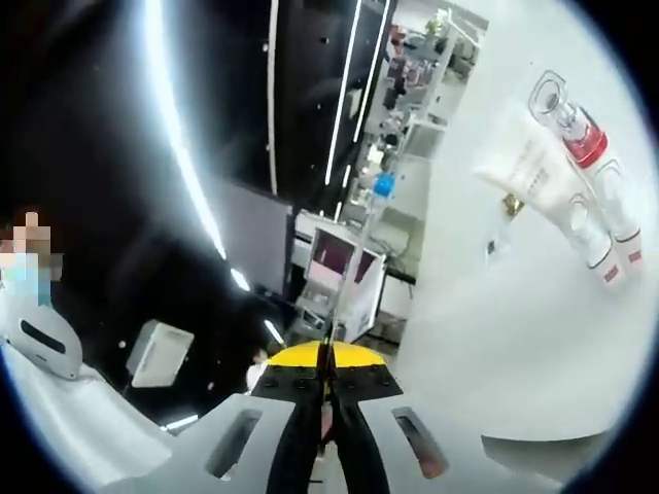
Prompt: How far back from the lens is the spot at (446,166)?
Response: around 75.5 centimeters

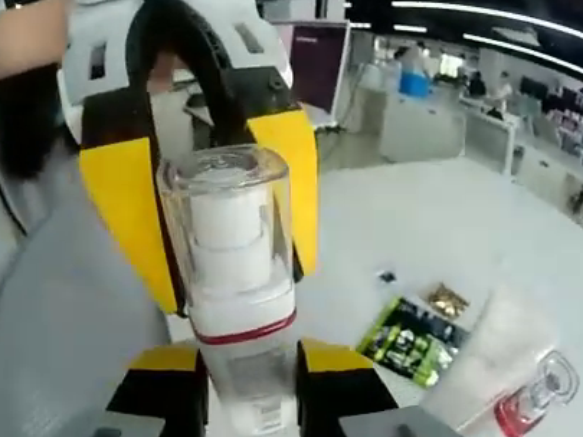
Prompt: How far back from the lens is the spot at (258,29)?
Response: around 10.6 centimeters

